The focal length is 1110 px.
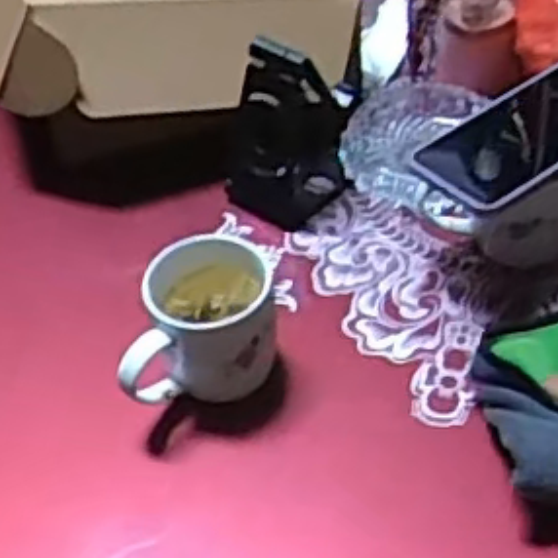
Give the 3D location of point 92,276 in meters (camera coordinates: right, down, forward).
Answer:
(-0.133, -0.002, 0.793)

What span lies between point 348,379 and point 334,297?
7.5 centimetres

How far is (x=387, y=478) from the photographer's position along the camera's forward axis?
26.26 inches

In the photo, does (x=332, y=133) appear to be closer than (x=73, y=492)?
No

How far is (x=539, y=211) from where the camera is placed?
74.0 centimetres

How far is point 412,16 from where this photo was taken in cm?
99.3

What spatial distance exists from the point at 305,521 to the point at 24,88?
37.8 cm

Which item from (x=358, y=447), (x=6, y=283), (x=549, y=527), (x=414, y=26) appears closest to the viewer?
(x=549, y=527)

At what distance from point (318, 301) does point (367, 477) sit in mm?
147

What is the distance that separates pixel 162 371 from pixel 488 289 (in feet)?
0.77

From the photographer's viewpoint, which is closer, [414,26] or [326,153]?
[326,153]

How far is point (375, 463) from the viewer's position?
674mm

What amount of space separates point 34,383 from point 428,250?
291 mm

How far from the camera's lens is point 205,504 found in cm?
66.7

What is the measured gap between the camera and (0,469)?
0.68m

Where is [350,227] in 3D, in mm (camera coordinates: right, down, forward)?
(53, -38, 824)

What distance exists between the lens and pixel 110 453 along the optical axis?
0.69 meters

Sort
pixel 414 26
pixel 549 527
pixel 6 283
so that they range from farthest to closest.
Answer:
1. pixel 414 26
2. pixel 6 283
3. pixel 549 527

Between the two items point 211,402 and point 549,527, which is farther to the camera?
point 211,402

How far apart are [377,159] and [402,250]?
8.9 cm

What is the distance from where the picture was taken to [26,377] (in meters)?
0.72

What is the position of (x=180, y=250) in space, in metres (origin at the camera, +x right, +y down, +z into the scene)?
(-0.062, -0.017, 0.702)

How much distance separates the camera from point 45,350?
0.74 m
